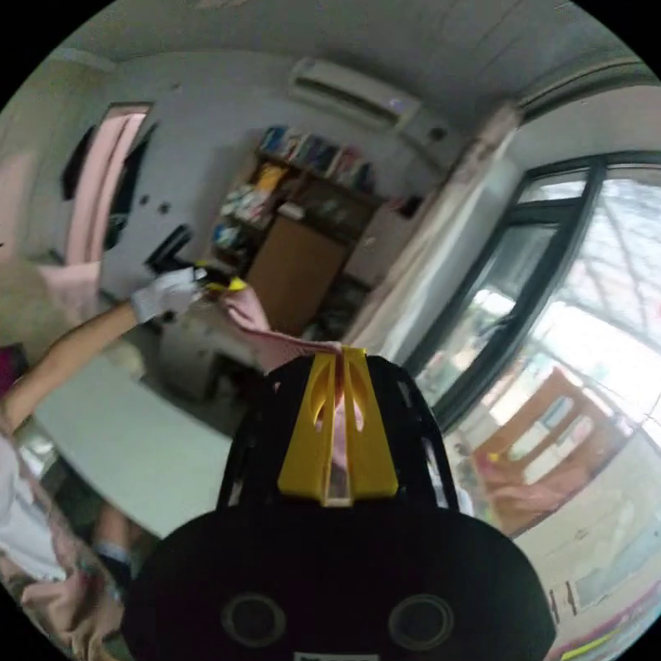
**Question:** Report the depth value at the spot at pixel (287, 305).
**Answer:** I'd estimate 1.60 m.

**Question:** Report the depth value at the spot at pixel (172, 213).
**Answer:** I'd estimate 1.51 m.

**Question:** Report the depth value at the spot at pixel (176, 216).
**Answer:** I'd estimate 1.53 m.

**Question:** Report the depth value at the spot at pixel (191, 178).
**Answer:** I'd estimate 1.43 m.

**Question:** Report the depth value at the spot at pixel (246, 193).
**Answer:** I'd estimate 1.41 m.

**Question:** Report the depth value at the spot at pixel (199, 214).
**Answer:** I'd estimate 1.55 m.

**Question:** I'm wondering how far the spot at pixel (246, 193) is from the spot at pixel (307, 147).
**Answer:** About 0.52 m apart.

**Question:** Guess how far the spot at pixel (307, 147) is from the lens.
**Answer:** 1.35 m from the camera.

